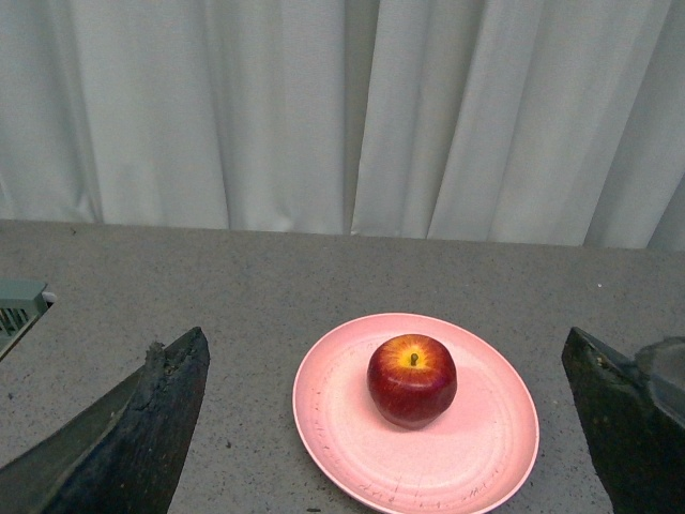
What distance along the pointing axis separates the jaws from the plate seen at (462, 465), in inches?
6.0 in.
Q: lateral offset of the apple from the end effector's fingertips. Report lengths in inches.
Right by 2.0 in.
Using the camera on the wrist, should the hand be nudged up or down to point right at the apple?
Down.
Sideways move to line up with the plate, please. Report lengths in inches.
Right by 3.7 in.
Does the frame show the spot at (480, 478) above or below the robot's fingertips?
Below.
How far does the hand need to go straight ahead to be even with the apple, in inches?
7.5 in.
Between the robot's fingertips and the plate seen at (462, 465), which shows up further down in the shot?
The plate seen at (462, 465).
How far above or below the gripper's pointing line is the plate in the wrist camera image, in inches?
Down by 10.6 in.
